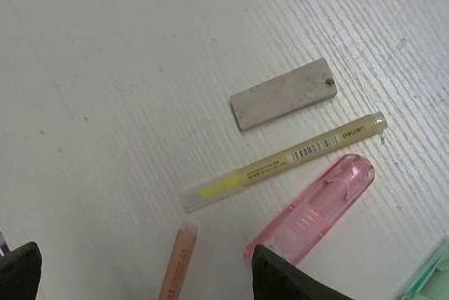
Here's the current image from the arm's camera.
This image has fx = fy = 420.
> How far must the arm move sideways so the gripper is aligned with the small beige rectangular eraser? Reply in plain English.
Roughly 8.3cm to the right.
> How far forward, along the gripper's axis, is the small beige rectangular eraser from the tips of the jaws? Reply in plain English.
11.0cm in the pointing direction.
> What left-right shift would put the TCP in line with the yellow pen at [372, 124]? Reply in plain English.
Approximately 11.4cm to the right.
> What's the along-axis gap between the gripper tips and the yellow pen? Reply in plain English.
It's 8.9cm.
